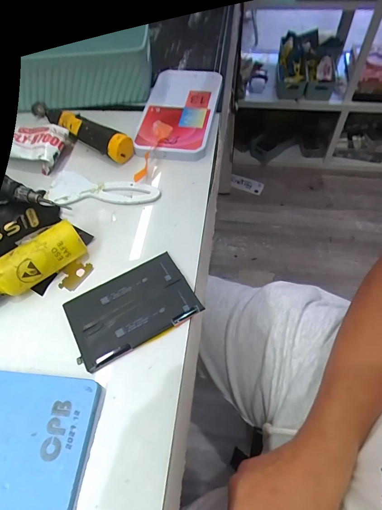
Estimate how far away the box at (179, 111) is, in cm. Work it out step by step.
Opposite edges: (190, 70), (168, 158)
Real size parallel to the image plane ≈ 11.9 cm
Apparent size = √((190 - 168)² + (158 - 70)²) = 91 px
Focal length ≈ 320 px
Distance from the camera = focal length · real size / apparent size = 320 · 11.9 / 91 = 41.8 cm
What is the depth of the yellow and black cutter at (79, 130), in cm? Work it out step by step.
Opposite edges: (36, 102), (131, 158)
Real size parallel to the image plane ≈ 13.8 cm
Apparent size = √((131 - 36)² + (158 - 102)²) = 110 px
Distance from the camera = focal length · real size / apparent size = 320 · 13.8 / 110 = 40.1 cm
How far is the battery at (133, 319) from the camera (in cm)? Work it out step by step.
Opposite edges: (77, 363), (196, 296)
Real size parallel to the image plane ≈ 11.9 cm
Apparent size = √((196 - 77)² + (363 - 296)²) = 137 px
Distance from the camera = focal length · real size / apparent size = 320 · 11.9 / 137 = 27.8 cm
